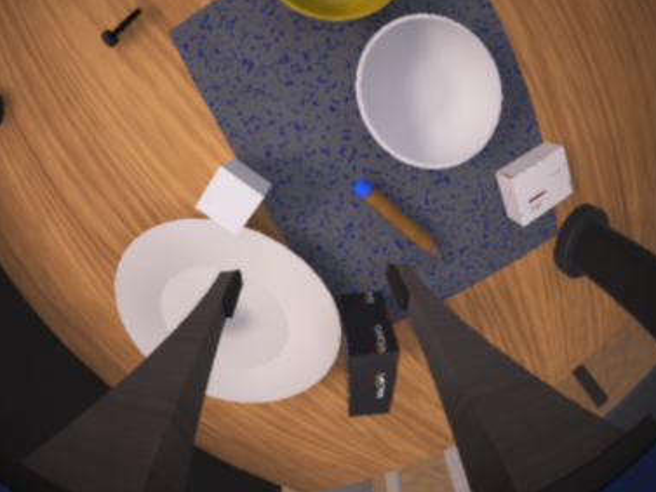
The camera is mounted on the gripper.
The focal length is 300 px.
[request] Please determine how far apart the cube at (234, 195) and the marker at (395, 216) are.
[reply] 128 mm
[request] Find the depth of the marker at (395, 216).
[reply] 240 mm
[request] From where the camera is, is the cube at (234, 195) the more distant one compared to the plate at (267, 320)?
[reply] no
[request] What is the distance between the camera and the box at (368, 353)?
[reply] 211 mm
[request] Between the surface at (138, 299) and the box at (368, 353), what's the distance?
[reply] 240 mm
